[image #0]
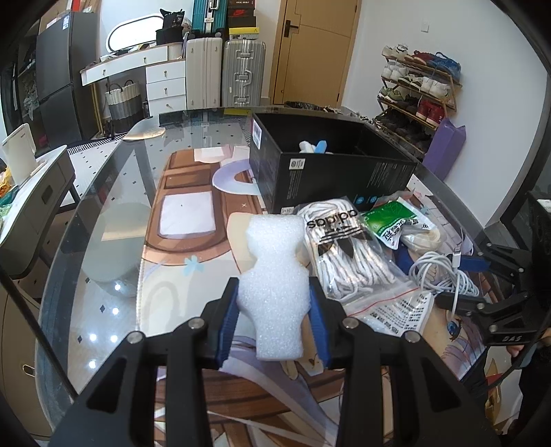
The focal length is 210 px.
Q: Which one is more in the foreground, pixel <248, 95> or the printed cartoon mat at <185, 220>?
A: The printed cartoon mat at <185, 220>, I think.
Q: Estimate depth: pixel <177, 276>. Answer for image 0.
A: About 15.4 cm.
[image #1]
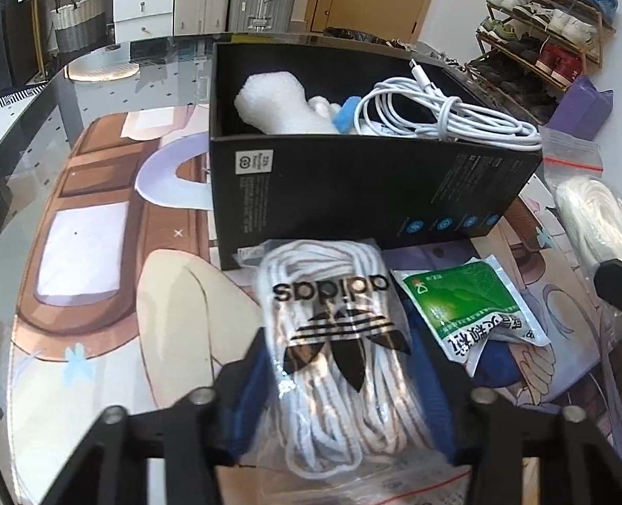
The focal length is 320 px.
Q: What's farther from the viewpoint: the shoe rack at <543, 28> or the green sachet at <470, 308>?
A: I think the shoe rack.
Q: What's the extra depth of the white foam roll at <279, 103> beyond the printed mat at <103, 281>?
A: The white foam roll at <279, 103> sits 2.3 cm further back.
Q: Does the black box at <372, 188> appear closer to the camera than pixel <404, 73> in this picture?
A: yes
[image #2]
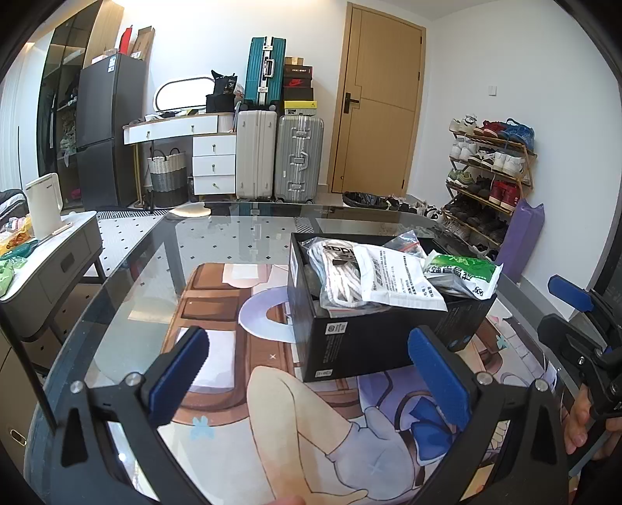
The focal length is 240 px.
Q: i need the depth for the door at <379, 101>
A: The door at <379, 101> sits about 193.8 cm away.
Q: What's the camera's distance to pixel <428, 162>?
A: 208.9 cm.
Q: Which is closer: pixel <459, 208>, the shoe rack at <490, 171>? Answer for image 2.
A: Looks like the shoe rack at <490, 171>.
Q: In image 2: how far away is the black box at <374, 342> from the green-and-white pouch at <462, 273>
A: Estimated: 9.4 cm.
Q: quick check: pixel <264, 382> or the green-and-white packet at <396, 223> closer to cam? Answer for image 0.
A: Looks like pixel <264, 382>.
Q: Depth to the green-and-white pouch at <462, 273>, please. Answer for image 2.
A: Estimated at 16.8 cm.
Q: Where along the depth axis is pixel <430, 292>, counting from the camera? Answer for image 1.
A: Depth: 15.3 cm.
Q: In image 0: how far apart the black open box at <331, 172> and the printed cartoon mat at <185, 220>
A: Straight line: 14.6 cm.
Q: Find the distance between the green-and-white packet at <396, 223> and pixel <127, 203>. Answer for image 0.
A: Around 30.5 cm, point to point.
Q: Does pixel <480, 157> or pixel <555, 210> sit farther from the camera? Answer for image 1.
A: Pixel <555, 210> is the more distant one.
